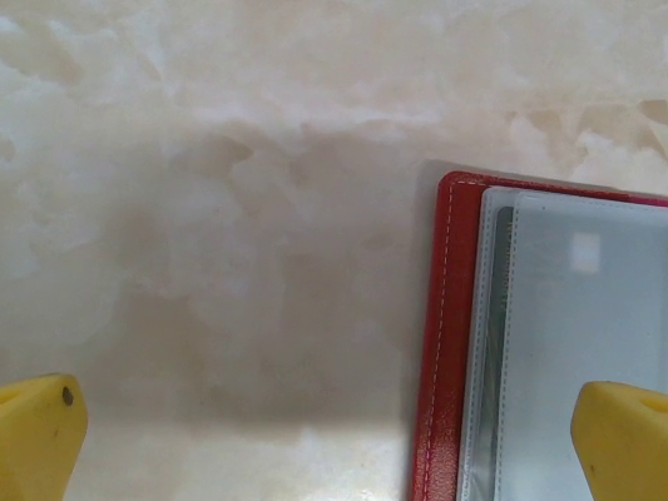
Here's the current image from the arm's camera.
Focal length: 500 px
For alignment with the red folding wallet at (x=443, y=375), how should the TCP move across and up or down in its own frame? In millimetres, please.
Right by 33 millimetres / down by 30 millimetres
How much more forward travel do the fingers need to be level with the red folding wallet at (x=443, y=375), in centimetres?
3.9 centimetres
